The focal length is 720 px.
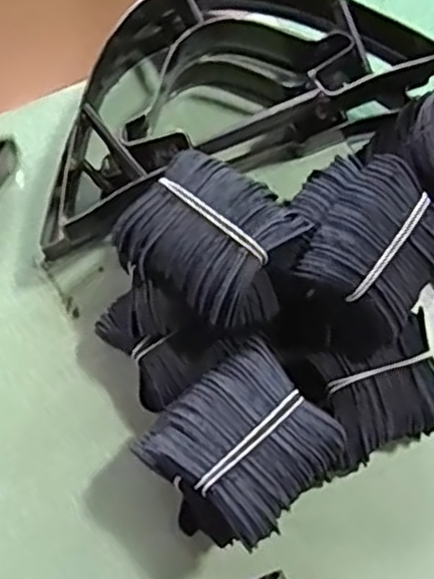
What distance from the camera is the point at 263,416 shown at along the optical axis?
37.9cm

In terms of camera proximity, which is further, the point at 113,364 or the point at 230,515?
the point at 113,364

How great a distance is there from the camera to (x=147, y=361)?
1.462ft

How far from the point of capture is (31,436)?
1.596 ft

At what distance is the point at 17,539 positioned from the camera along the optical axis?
0.47m

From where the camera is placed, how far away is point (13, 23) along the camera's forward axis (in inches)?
58.39

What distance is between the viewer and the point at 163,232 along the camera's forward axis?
40.7 cm

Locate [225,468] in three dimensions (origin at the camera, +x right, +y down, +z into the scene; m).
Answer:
(0.004, 0.091, 0.371)

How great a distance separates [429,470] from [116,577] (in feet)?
0.72

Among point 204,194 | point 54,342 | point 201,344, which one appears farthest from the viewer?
point 54,342

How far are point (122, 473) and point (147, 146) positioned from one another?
215 mm

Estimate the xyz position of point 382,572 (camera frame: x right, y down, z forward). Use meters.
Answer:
(0.110, 0.187, 0.480)

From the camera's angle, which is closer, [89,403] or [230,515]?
[230,515]

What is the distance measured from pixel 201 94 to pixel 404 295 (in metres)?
0.24

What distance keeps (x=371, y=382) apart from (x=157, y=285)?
14.4 centimetres

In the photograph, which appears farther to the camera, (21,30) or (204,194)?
(21,30)

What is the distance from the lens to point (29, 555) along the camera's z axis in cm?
47.4

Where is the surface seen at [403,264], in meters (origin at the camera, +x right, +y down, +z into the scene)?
(0.106, -0.014, 0.407)

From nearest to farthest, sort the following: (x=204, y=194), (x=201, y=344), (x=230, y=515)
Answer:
(x=230, y=515) < (x=204, y=194) < (x=201, y=344)

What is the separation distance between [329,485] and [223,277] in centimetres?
18.4

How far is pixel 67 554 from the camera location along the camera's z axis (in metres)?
0.47

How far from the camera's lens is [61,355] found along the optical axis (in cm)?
49.8

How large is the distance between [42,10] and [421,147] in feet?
4.00
